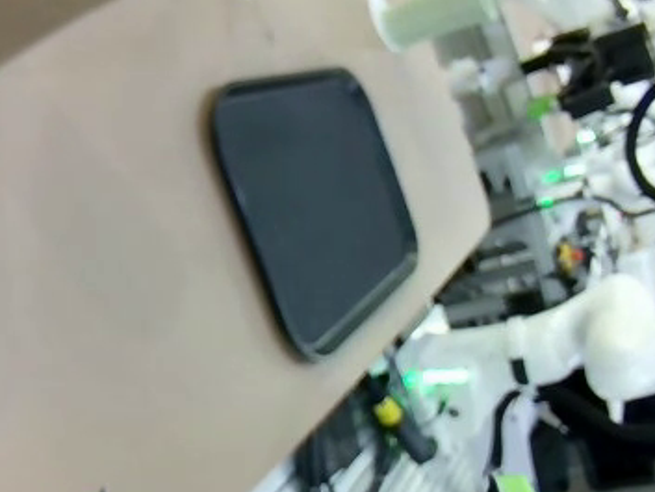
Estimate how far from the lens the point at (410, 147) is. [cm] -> Somewhere near 93.8 cm.
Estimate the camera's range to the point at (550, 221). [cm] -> Maybe 280.7 cm.
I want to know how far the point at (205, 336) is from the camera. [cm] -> Somewhere near 53.4 cm.
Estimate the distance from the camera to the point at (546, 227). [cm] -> About 276.7 cm.
